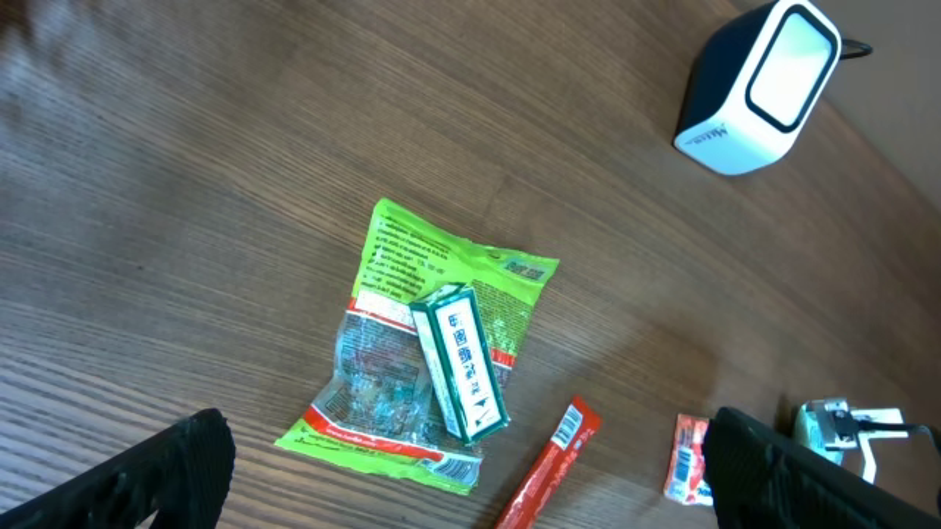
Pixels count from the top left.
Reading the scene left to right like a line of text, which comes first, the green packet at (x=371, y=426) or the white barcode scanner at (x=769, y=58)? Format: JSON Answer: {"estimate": "the green packet"}
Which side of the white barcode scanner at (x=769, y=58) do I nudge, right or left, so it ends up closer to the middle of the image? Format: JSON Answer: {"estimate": "right"}
